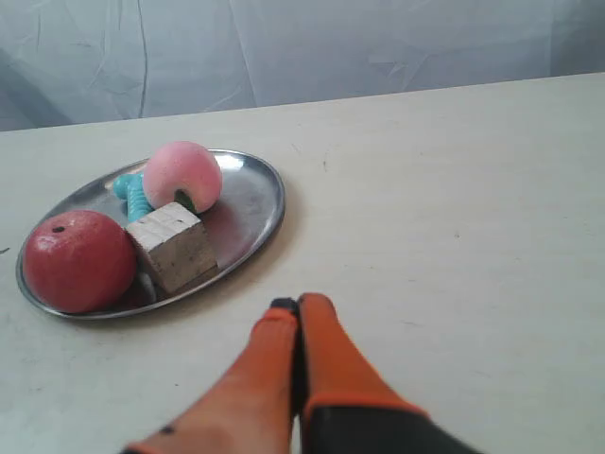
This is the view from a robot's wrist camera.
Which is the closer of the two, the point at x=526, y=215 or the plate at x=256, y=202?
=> The point at x=526, y=215
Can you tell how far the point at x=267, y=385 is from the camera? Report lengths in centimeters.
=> About 7.6 cm
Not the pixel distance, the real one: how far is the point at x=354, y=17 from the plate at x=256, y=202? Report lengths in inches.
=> About 15.8 in
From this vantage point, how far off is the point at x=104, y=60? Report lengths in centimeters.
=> About 85.4 cm
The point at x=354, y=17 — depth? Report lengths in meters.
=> About 0.734 m
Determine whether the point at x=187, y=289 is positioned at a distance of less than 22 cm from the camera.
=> No
